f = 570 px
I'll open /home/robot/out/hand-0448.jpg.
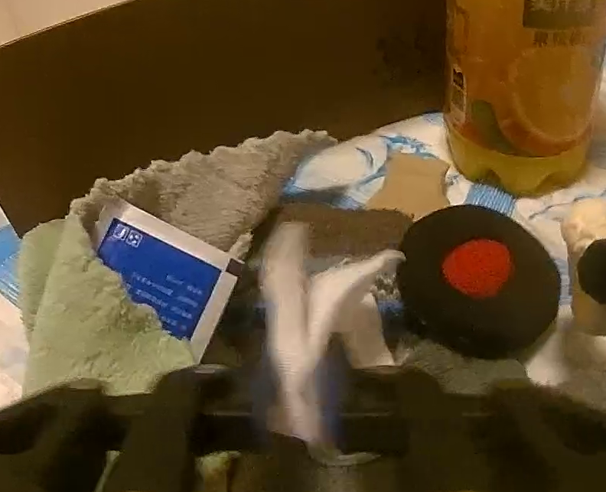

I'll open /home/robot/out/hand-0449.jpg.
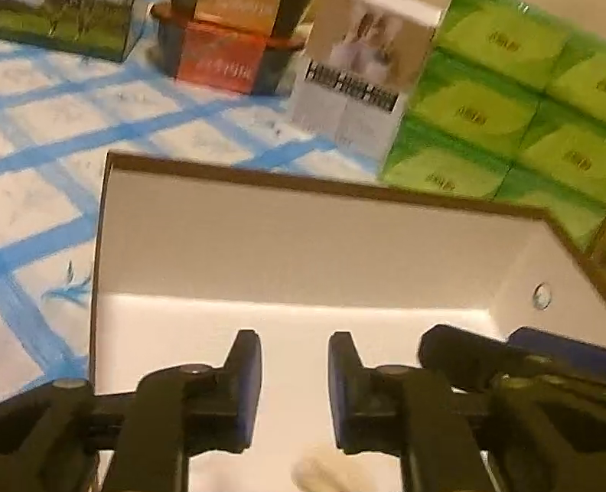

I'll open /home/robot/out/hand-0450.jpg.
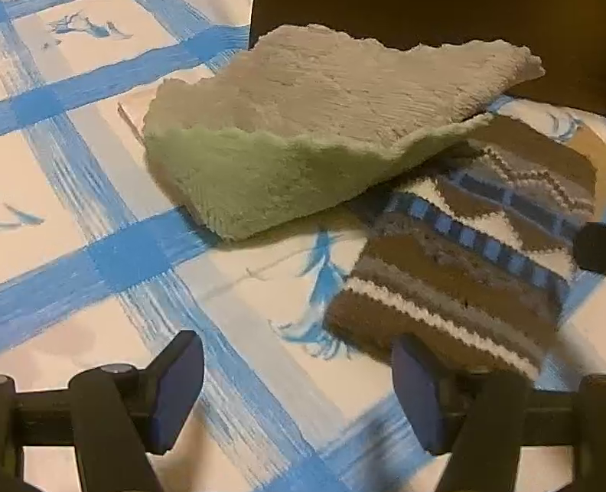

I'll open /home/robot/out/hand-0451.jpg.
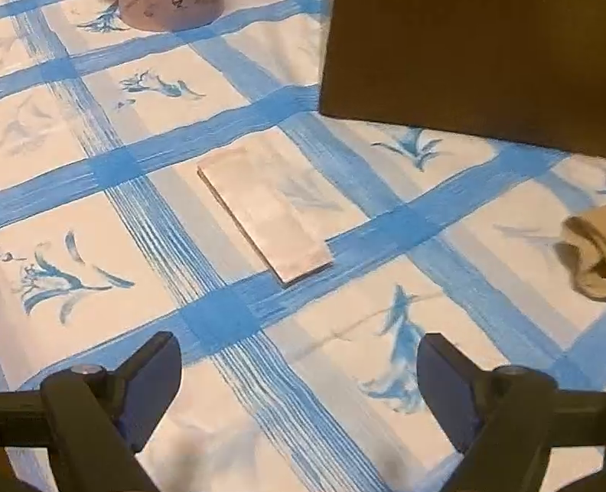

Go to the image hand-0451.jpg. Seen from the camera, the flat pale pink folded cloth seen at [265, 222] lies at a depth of 288 mm.
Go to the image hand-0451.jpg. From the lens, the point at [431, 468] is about 211 mm away.
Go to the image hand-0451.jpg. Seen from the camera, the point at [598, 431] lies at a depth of 84 mm.
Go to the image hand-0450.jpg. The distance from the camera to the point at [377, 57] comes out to 261 mm.
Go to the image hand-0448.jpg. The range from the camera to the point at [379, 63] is 302 mm.
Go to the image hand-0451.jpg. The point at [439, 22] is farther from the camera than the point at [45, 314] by 60 mm.
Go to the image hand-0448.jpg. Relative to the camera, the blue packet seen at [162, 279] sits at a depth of 179 mm.
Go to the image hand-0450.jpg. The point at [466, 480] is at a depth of 66 mm.
